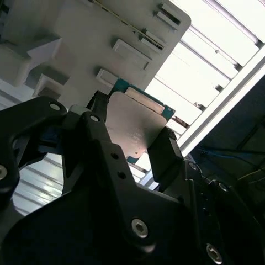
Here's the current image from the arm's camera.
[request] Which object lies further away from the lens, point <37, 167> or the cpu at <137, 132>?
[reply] That's point <37, 167>.
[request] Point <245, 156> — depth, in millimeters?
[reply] Its depth is about 1393 millimeters.
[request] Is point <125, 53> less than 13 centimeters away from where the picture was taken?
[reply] no
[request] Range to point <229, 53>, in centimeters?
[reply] Around 32.8 centimeters.
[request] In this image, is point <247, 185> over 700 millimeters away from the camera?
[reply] yes
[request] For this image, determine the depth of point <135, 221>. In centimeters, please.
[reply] Roughly 6.4 centimeters from the viewpoint.
